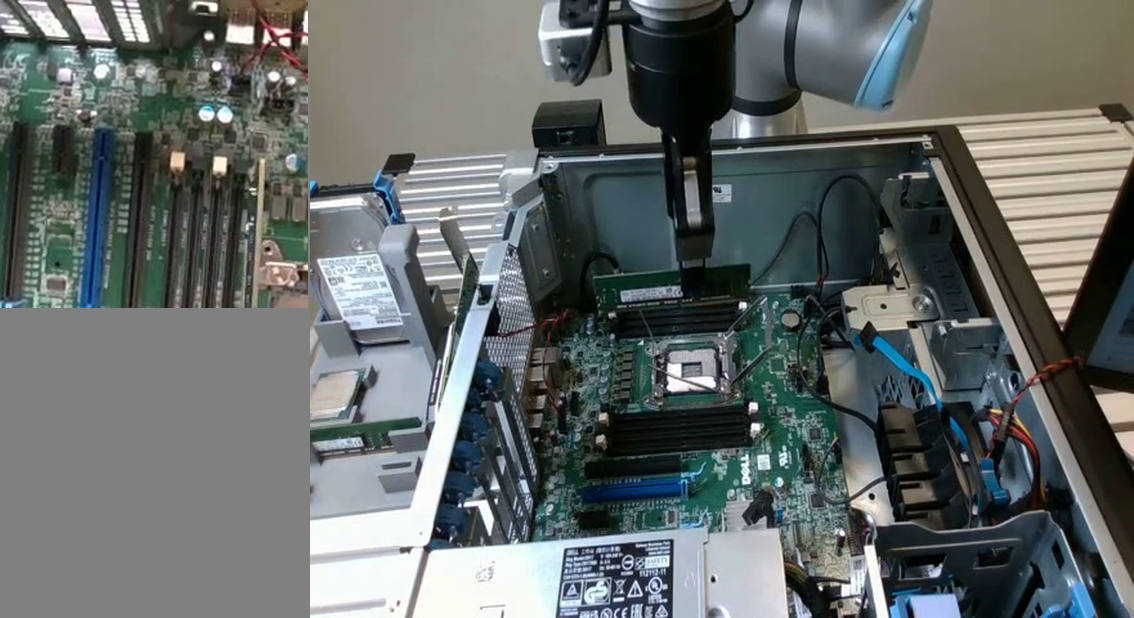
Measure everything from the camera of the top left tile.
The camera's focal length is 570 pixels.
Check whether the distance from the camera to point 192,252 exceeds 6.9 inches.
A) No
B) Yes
B
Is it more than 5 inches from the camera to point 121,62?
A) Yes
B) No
A
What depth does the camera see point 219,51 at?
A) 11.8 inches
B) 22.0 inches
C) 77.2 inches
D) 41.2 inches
A
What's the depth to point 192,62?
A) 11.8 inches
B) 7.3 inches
A
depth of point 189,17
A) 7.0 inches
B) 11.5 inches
B
